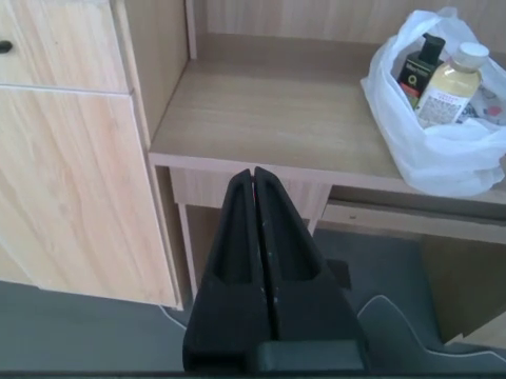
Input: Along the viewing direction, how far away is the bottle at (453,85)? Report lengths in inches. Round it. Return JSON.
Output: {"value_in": 17}
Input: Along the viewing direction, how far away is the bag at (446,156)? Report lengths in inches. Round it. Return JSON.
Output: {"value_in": 16}
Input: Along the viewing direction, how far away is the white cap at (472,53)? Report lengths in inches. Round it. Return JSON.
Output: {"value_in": 16}
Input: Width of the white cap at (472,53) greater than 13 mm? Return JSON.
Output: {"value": true}
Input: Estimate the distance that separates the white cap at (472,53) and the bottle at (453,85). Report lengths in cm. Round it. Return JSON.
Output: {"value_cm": 4}
